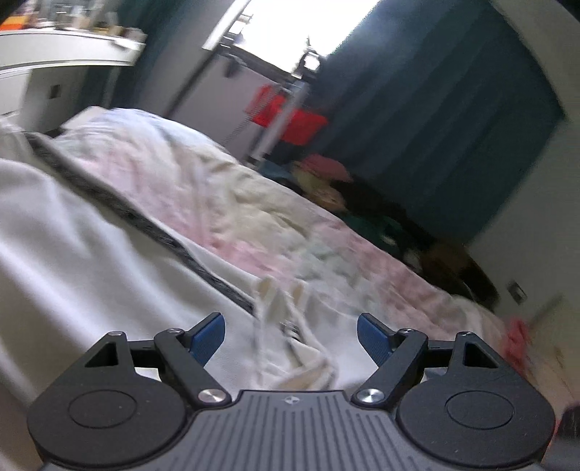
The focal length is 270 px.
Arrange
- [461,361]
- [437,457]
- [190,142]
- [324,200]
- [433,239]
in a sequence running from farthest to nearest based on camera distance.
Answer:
[433,239]
[324,200]
[190,142]
[461,361]
[437,457]

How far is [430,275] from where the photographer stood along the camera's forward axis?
1.506m

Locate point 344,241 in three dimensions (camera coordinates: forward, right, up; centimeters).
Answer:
(62.6, 12.7, 2.6)

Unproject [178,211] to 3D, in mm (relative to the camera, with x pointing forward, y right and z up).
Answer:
(371, -162, 60)

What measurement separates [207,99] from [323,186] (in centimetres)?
90.5

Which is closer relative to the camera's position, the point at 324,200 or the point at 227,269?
the point at 227,269

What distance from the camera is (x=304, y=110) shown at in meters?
1.156

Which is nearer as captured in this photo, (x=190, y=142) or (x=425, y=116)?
(x=190, y=142)

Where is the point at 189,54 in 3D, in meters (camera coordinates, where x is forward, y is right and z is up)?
(1.273, -0.621, 1.230)

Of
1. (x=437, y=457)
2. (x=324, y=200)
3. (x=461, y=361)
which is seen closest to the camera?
(x=437, y=457)

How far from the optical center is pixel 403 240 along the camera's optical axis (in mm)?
1413

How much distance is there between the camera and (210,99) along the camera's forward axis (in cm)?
142.3

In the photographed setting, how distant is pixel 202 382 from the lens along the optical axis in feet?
0.219

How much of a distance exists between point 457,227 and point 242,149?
1676mm

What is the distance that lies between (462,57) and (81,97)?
2.463 metres

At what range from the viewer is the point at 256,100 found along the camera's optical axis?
1.189m

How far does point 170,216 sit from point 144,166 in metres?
0.112

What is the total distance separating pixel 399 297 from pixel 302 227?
29.6 centimetres

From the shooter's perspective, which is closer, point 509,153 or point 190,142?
point 190,142

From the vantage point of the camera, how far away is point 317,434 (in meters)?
0.048

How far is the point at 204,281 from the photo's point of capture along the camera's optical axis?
0.272 meters

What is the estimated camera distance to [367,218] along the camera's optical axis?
1.388m

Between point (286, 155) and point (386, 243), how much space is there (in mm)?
756
